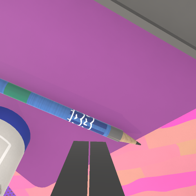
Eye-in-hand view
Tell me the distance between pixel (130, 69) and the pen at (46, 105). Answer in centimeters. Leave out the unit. 6.7
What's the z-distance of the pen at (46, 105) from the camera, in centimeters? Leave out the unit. 16.1
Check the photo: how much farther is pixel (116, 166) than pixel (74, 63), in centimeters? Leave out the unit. 4.9
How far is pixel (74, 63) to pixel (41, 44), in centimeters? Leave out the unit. 2.5
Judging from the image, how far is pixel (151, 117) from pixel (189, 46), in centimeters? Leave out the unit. 6.8
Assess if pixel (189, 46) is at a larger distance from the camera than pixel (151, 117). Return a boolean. False
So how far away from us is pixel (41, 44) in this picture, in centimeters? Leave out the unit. 14.8
